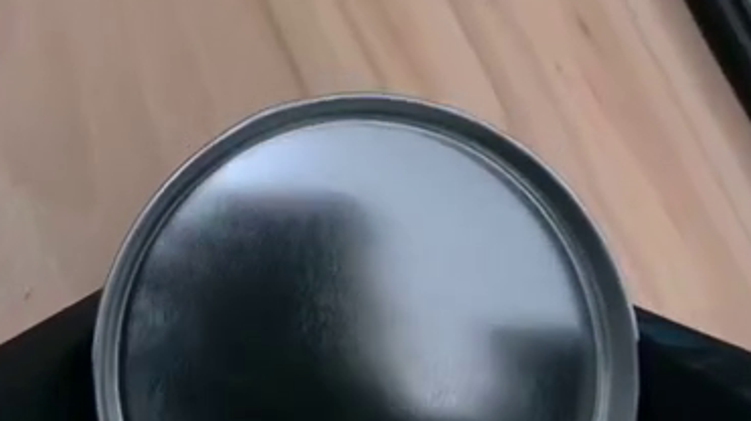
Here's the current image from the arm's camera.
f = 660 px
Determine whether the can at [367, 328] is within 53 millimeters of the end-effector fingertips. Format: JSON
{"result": true}
